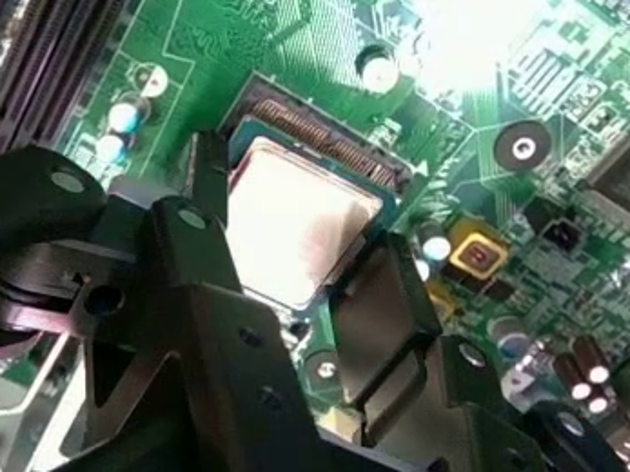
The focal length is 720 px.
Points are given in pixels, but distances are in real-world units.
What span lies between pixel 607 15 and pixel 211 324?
0.110 m

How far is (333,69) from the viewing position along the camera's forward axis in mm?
151

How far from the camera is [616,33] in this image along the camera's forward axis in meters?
0.153

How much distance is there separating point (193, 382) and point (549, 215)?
107mm

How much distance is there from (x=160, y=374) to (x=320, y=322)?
96 mm

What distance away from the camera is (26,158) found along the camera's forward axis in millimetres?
104

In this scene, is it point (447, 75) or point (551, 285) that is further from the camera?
point (551, 285)

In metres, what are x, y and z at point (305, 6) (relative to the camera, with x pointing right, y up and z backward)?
(-0.002, 0.045, -0.144)

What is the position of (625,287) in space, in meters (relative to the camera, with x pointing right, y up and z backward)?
(0.076, -0.013, -0.186)

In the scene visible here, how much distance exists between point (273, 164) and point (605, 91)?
0.237 ft

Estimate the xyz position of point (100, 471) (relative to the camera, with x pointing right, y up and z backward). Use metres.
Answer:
(-0.021, -0.023, -0.067)

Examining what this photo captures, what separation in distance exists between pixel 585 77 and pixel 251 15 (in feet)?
0.232

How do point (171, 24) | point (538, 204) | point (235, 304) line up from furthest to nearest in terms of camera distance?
point (538, 204), point (171, 24), point (235, 304)

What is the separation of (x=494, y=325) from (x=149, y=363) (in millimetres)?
117

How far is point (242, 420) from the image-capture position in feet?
0.241

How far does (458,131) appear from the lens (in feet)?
0.528

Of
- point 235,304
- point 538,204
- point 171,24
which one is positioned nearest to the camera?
point 235,304

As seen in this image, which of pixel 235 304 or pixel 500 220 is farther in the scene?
pixel 500 220

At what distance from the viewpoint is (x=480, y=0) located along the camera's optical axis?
0.147 m

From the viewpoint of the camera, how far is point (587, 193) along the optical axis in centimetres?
17.1

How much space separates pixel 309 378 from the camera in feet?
0.638

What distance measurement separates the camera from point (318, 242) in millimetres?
156

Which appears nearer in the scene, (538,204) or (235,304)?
(235,304)
